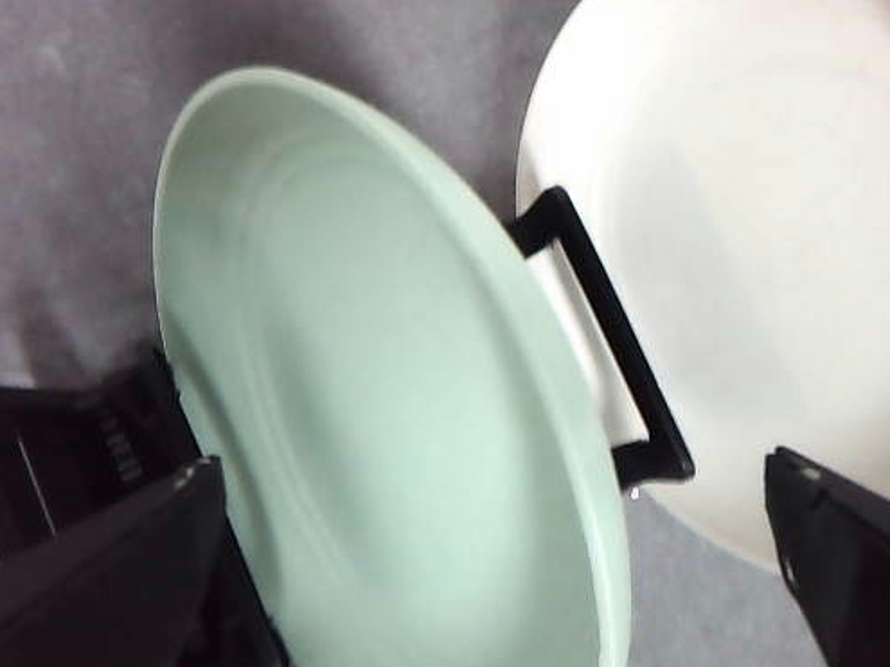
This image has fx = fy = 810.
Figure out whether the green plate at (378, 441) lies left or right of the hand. left
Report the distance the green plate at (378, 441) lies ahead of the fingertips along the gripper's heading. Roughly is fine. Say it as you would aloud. ten centimetres
